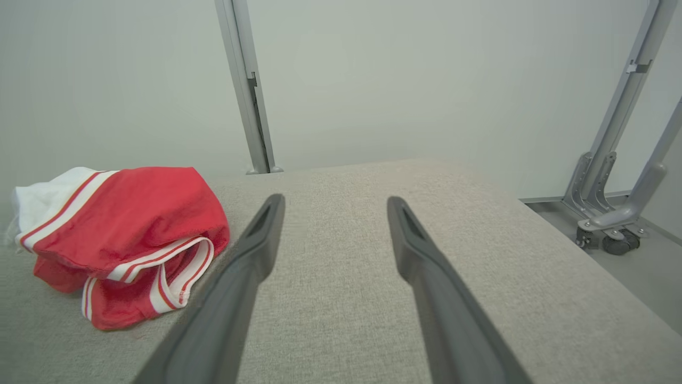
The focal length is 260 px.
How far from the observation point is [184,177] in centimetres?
27.7

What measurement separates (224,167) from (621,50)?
1130 millimetres

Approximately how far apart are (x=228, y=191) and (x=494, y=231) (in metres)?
0.366

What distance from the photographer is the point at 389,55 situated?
0.634m

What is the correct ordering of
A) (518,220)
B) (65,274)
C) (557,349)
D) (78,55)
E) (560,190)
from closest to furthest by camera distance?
1. (557,349)
2. (65,274)
3. (518,220)
4. (78,55)
5. (560,190)

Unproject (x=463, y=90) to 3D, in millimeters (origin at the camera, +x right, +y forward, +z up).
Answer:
(327, 685, 259)

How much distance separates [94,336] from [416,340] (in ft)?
0.850

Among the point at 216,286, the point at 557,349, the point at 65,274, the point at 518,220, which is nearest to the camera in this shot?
the point at 216,286

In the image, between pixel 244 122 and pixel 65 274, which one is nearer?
pixel 65 274

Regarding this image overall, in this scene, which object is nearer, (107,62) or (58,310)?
(58,310)

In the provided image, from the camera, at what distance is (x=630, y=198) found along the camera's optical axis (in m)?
0.710

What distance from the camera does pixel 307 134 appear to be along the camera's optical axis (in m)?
0.715

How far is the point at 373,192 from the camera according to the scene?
37.6 cm

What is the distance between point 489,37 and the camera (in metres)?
0.626

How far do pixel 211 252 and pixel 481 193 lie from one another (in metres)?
0.355

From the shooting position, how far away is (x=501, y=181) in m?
0.824

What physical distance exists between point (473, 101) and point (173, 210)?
73.7 cm

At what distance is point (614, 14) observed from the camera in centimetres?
60.9

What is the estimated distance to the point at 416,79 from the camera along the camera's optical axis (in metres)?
0.665

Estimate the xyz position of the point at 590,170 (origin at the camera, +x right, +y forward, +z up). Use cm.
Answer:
(77.4, 78.0, 5.7)

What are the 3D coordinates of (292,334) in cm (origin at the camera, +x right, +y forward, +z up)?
(-3.7, 20.3, -11.4)

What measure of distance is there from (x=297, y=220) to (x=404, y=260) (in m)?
0.250
